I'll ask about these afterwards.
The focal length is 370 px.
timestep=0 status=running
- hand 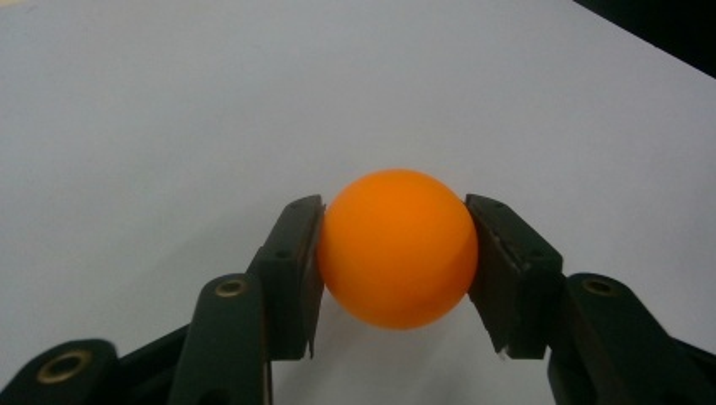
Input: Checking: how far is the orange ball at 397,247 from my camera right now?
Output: 67 millimeters
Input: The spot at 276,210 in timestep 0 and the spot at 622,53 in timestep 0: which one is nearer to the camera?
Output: the spot at 276,210 in timestep 0
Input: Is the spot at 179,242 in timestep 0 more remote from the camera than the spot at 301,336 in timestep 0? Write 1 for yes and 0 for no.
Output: 1
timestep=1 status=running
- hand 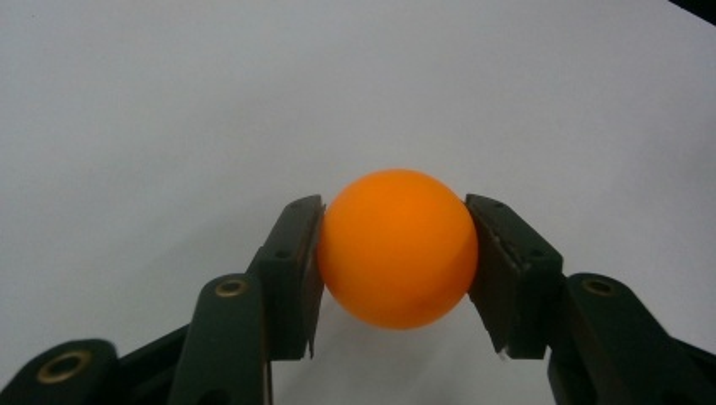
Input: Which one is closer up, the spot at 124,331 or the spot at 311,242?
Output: the spot at 311,242
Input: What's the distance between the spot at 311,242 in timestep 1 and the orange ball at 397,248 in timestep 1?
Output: 22 millimeters
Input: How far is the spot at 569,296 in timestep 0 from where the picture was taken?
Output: 63 millimeters
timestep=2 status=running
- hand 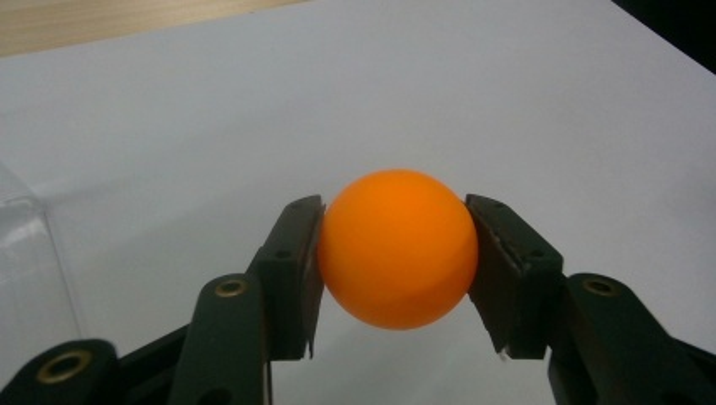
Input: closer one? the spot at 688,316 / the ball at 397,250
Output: the ball at 397,250
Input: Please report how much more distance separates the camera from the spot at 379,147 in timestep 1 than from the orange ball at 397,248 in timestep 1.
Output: 113 millimeters
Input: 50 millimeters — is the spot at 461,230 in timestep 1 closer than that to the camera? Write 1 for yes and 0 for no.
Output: 0
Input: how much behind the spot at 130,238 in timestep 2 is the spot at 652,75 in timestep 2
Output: 179 millimeters
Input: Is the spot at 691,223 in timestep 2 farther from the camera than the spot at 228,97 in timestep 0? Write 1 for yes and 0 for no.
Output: 1
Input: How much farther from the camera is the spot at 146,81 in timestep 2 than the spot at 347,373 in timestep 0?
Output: 116 millimeters
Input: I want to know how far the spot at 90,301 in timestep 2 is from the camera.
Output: 167 millimeters
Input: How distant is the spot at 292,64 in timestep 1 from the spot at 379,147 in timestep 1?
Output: 69 millimeters
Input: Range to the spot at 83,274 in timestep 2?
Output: 172 millimeters
